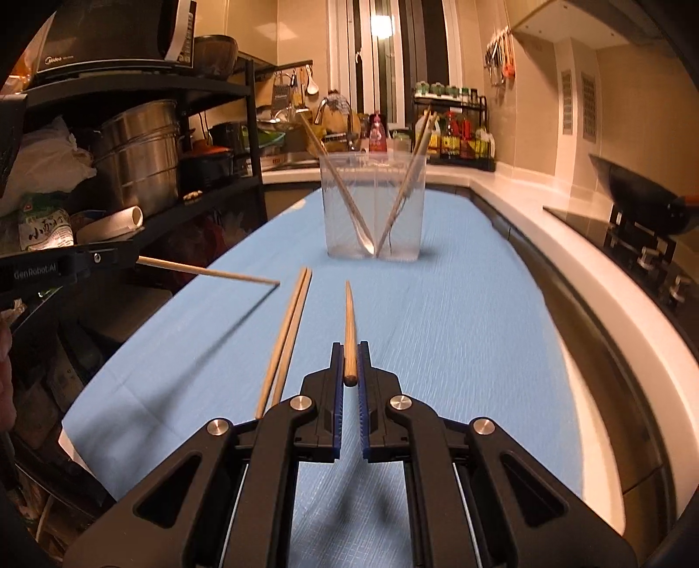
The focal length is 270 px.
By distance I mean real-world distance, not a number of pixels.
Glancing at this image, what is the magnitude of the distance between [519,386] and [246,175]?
1.197m

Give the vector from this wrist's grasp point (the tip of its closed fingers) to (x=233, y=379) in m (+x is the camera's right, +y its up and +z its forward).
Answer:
(-0.102, -0.044, 0.079)

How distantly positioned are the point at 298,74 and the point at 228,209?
3.080ft

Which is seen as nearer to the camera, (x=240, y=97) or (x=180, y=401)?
(x=180, y=401)

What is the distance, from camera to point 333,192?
0.370 m

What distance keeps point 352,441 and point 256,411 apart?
7.5cm

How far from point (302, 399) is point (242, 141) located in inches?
48.13

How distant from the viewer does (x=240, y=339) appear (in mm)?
254

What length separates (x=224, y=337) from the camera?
0.842ft

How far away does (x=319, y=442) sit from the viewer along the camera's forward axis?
6.4 cm

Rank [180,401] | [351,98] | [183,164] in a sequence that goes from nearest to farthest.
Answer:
[180,401] < [183,164] < [351,98]

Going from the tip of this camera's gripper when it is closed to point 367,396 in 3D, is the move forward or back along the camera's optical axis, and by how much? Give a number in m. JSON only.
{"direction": "back", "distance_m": 0.046}

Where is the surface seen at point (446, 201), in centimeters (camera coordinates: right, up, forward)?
(26.4, 23.0, 66.6)

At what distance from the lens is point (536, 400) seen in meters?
0.169

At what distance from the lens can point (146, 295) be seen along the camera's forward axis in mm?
620

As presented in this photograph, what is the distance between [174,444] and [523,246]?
637 millimetres

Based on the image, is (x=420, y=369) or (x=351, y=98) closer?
(x=420, y=369)

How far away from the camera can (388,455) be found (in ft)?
0.211

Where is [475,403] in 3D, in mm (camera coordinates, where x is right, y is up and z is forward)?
(98, -92, 178)

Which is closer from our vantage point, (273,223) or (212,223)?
(273,223)

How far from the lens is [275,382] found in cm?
20.7

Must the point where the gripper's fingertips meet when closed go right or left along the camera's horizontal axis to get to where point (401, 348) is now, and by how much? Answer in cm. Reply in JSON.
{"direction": "right", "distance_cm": 4.7}

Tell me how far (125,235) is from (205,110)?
755 mm

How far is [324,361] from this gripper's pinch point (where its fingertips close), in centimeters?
10.4

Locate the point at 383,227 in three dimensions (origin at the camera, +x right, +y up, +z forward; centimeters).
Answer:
(5.0, 8.5, 37.9)

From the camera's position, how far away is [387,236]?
15.11 inches

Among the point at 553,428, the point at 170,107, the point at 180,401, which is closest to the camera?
the point at 553,428
